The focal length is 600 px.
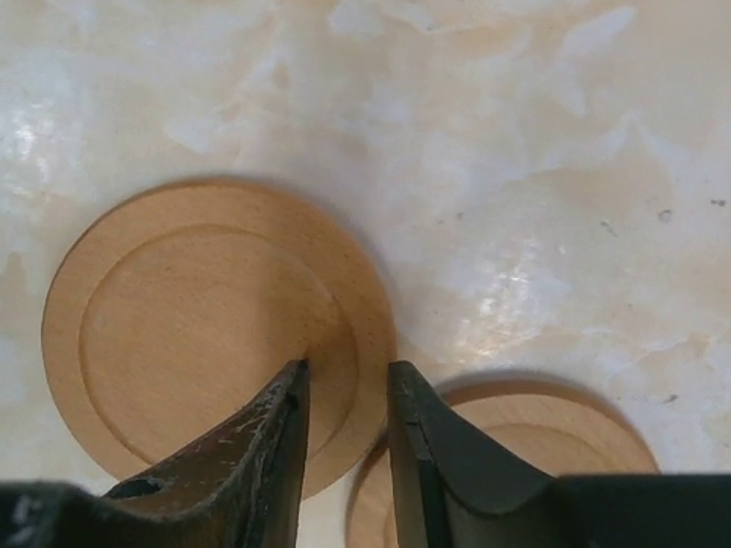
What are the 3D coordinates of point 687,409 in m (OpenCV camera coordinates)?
(0.089, 0.037, 0.163)

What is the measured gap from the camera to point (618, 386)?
161 mm

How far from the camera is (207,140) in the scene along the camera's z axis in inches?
5.58

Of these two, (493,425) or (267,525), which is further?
(493,425)

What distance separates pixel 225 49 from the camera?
13.7 centimetres

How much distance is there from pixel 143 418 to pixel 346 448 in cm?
5.4

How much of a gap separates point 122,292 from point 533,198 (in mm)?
104

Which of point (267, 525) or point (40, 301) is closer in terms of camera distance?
point (267, 525)

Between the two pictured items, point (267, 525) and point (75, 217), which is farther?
point (75, 217)

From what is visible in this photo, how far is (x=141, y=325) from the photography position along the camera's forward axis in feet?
0.488

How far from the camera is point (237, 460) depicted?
0.080 m

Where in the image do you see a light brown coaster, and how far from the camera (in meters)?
(181, 324), 0.149 meters

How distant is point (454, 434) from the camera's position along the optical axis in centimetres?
9.1

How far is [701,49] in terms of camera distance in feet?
0.458

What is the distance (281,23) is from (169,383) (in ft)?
0.304

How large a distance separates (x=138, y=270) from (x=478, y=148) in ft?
0.289

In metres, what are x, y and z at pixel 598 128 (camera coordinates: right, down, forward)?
(0.056, -0.035, 0.143)

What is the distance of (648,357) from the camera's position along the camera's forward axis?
15.9 cm
